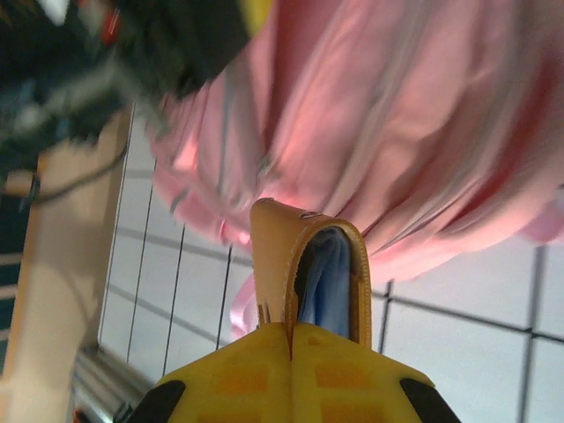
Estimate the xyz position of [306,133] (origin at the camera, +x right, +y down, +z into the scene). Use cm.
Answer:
(1.5, -5.1, 21.7)

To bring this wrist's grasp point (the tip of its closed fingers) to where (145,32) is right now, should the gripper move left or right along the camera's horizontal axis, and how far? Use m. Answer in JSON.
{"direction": "left", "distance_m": 0.061}

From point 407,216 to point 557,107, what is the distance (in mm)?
99

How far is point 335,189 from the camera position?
0.703 feet

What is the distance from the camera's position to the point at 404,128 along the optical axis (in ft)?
0.67

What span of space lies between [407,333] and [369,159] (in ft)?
0.51

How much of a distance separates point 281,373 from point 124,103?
0.487 feet

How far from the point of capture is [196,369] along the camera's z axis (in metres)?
0.07

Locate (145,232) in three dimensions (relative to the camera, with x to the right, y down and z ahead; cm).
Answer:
(-21.4, 2.7, 54.6)

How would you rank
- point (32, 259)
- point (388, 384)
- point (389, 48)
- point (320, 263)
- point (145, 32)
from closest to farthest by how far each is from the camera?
point (388, 384), point (320, 263), point (145, 32), point (389, 48), point (32, 259)

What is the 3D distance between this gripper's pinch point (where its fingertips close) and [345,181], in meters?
0.13

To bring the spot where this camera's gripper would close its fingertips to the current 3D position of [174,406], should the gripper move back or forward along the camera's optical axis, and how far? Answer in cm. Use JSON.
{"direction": "back", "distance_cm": 3.7}

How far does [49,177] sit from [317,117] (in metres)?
0.57

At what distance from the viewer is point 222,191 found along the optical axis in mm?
258

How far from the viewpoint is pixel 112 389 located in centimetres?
56.0

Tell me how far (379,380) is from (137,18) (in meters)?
0.16

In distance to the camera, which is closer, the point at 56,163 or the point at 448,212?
the point at 448,212

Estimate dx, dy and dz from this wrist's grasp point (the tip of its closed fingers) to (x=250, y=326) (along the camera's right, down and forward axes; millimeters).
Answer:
(-36, 87, 286)

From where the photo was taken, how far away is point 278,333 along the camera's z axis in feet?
0.27

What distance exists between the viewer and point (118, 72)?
14.5 cm

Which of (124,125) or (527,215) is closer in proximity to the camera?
(527,215)

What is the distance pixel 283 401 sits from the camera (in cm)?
5.7

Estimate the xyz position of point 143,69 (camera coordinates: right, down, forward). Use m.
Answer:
(-0.060, -0.064, 0.151)

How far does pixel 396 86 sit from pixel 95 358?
0.66 metres

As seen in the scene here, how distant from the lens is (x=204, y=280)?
444 millimetres

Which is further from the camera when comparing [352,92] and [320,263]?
[352,92]

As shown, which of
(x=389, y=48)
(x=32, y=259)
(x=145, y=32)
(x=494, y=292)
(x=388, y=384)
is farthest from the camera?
(x=32, y=259)
